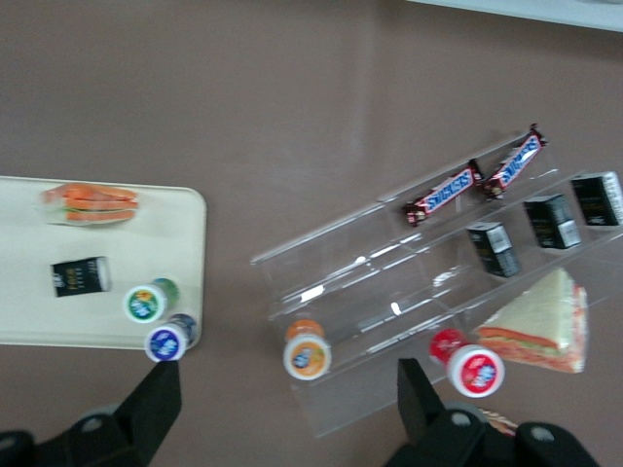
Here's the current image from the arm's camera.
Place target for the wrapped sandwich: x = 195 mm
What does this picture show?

A robot gripper's view of a white tray and a clear plastic stand holding packaged sandwiches, small bottles, black boxes and chocolate bars.

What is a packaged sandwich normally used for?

Eating as a quick meal

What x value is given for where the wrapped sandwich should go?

The x value given for the wrapped sandwich is 195 mm.

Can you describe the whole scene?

A white tray on the left holds a wrapped sandwich, a black box and small bottles with round labels. On the right, a clear tiered stand holds two chocolate bars and several black boxes, with more small bottles and another sandwich on or near it. Black gripper fingers reach in from the bottom edge, and the surface behind everything is brownish grey.

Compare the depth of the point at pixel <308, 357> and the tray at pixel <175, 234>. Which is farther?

Farther: the tray

